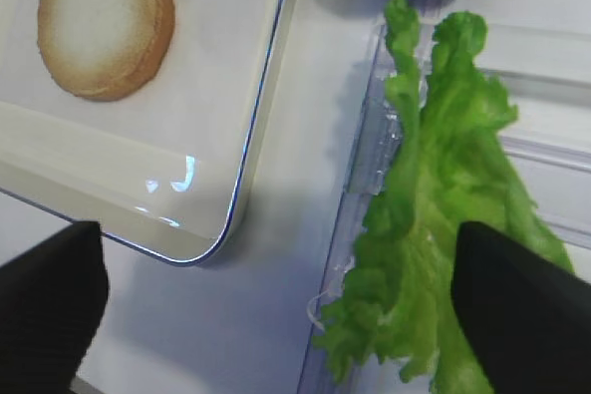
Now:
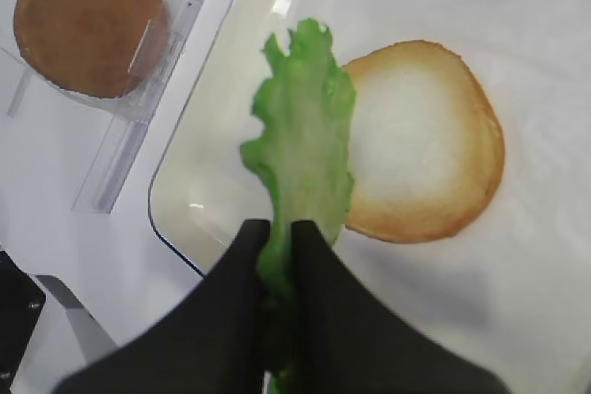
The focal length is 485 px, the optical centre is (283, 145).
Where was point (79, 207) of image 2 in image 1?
out of view
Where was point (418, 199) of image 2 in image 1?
[115, 52]
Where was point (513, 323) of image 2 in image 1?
[199, 126]
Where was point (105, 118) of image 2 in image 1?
out of view
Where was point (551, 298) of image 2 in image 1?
[217, 97]
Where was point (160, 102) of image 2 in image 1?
out of view
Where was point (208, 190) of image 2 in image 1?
out of view
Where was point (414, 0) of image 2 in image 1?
out of view
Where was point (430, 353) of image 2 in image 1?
on the gripper
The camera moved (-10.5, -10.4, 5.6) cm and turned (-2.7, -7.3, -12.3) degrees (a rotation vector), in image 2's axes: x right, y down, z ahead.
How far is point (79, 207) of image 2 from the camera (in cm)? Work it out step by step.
In image 1: out of view, so can't triangulate
Depth ≈ 37.9 cm
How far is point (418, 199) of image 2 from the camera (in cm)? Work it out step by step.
In image 1: (115, 52)
Lens distortion: small
With the camera's turn undone = (115, 52) rotated by (2.7, 7.3, 12.3) degrees = (205, 5)
Disparity in x = 205 - 418 = -213 px
Pixels from centre = 205 - 283 = -78 px
Depth = (focal length * move right - pixels from centre * move ahead) / disparity = (485 * (-10.5) - (-78) * 5.6) / (-213) = (-5092.5 - (-436.8)) / (-213) = -4655.7 / (-213) = 21.9 cm
